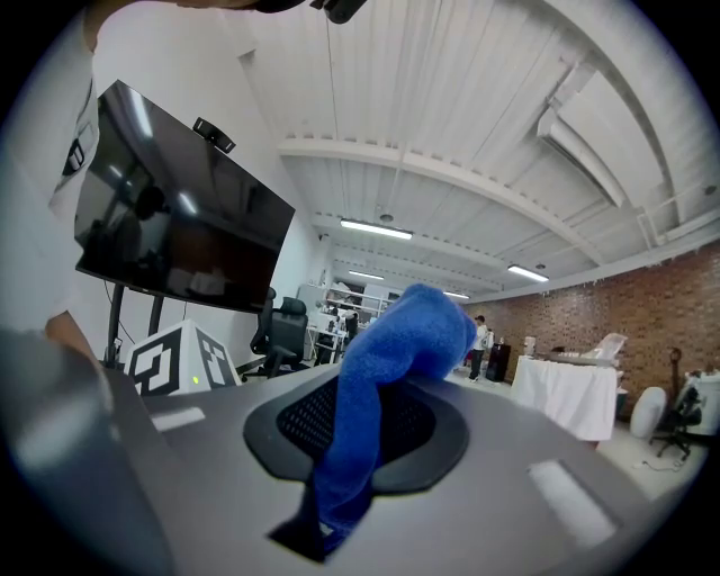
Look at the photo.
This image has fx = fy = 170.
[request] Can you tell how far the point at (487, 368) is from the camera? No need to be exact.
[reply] 367cm.
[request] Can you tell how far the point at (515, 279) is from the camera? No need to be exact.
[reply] 374cm.
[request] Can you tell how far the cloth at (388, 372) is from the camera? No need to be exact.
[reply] 7cm.
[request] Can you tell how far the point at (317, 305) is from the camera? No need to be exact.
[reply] 293cm.
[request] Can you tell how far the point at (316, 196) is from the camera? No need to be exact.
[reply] 276cm.
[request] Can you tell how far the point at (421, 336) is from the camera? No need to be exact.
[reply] 7cm.
